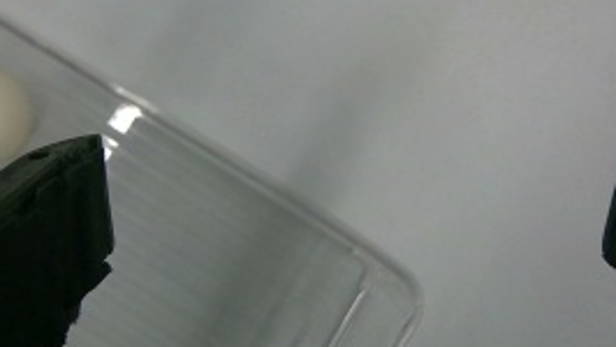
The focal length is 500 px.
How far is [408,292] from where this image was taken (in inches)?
8.58

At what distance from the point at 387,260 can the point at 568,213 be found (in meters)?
0.082

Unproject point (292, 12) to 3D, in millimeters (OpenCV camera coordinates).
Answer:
(-7, -72, 219)

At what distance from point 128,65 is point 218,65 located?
0.040 meters

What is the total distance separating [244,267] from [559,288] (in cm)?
13.6

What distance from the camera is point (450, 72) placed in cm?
22.0

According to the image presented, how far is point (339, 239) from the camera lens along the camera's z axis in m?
0.218

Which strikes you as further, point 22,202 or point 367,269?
point 367,269

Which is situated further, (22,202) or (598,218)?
(598,218)

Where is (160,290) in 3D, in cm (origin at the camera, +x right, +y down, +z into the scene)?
(-6.2, 4.9, 21.5)

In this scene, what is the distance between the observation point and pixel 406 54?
8.66 inches

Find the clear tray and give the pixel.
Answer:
[202, 250]

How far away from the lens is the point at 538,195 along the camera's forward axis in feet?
0.722

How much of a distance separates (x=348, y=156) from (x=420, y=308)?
7.2 centimetres

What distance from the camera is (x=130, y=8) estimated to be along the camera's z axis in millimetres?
218

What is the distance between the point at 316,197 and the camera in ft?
0.715

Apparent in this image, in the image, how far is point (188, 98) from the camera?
0.218 meters

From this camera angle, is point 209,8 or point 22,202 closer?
point 22,202
